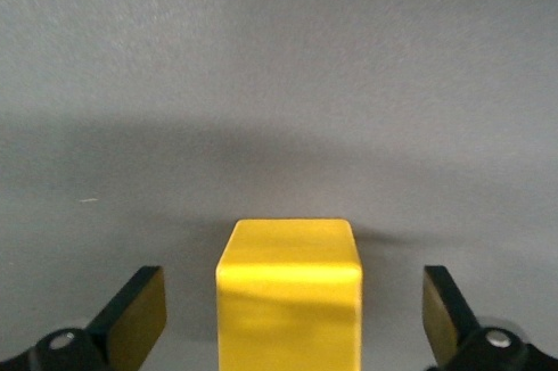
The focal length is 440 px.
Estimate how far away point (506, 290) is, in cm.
20.4
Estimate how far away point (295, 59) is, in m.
0.188
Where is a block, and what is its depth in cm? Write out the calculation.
Location: (288, 305)
Edge pixels: (216, 307), (361, 307)
Apparent size = 361 - 216 = 145 px
Real size ≈ 4.8 cm
Depth = focal length × real size / apparent size = 440 × 4.8 / 145 = 14.6 cm
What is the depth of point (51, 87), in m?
0.185
